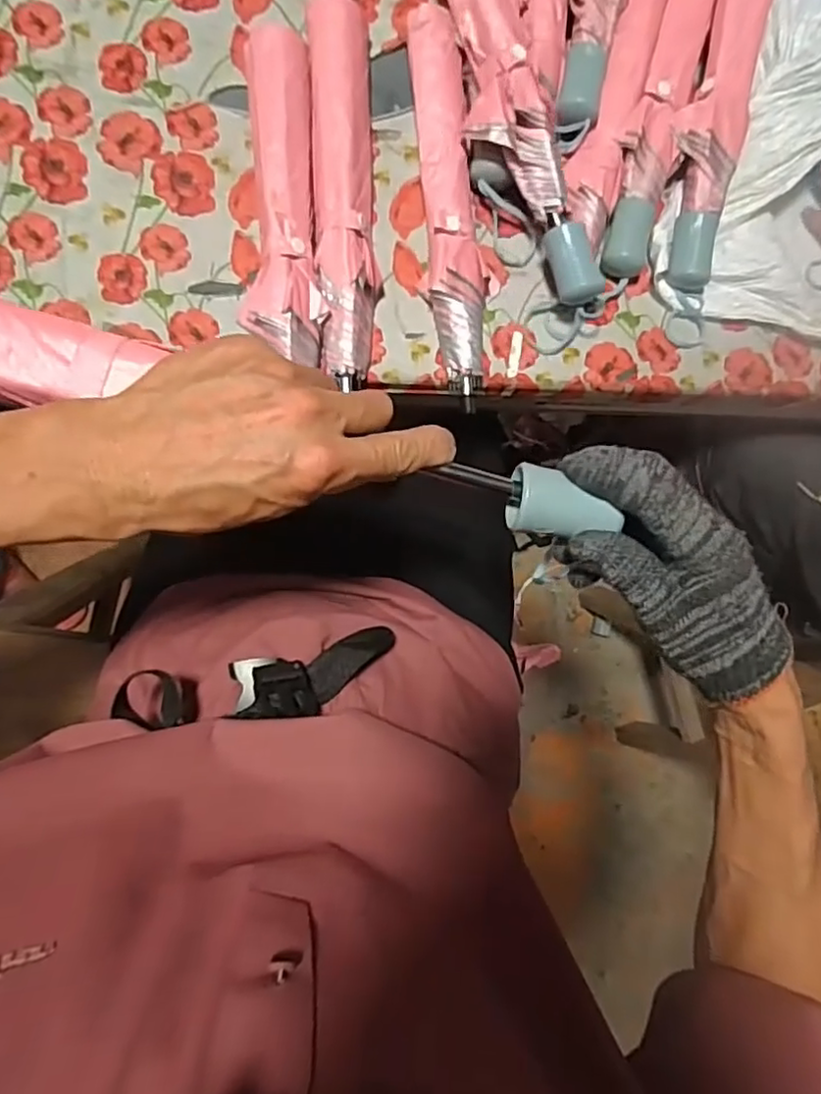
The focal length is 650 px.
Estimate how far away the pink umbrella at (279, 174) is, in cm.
52.5
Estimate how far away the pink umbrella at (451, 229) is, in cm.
54.3
